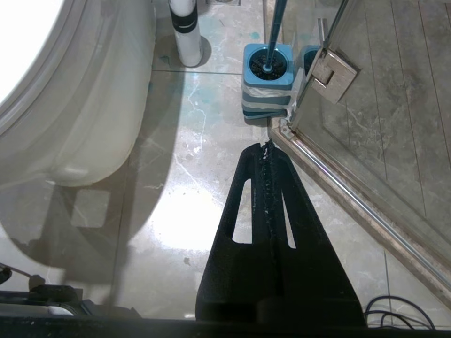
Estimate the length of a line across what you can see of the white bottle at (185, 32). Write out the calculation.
Actual span ≈ 5.4 cm
Edges: (175, 34), (199, 31)
Apparent span = sqrt((199 - 175)^2 + (34 - 31)^2) = 24 px
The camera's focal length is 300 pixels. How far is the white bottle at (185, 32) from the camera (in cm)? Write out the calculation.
Depth = focal length * actual span / apparent span = 300 * 5.4 / 24 = 67.5 cm
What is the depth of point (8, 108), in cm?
23.5
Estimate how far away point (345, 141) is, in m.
0.539
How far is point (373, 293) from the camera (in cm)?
60.8
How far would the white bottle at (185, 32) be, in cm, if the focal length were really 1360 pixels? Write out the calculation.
Depth = focal length * actual span / apparent span = 1360 * 5.4 / 24 = 306.0 cm
